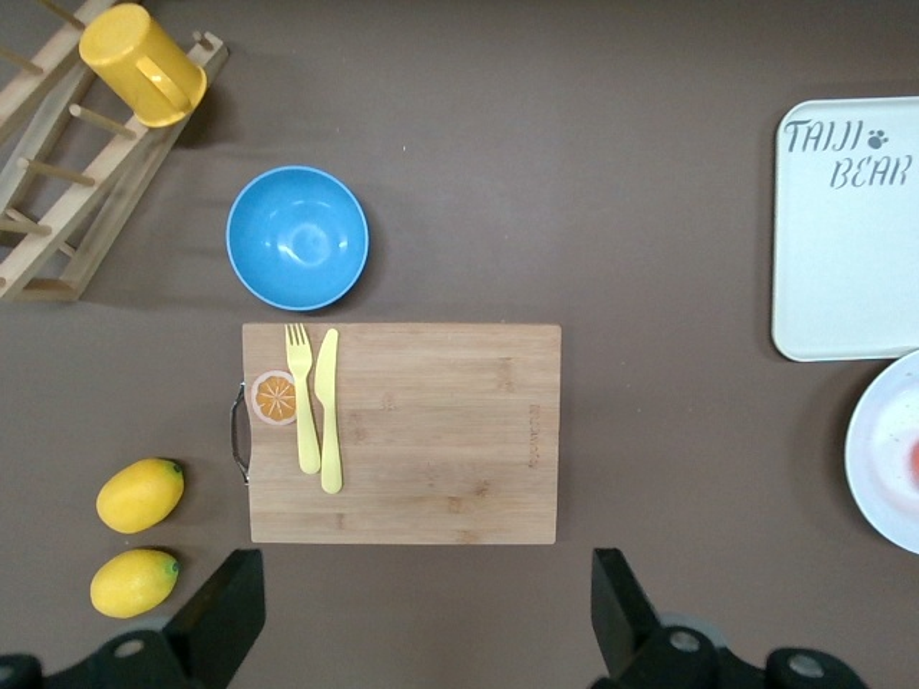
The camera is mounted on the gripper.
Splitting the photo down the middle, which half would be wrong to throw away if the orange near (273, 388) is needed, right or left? left
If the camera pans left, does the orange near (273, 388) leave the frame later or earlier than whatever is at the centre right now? later
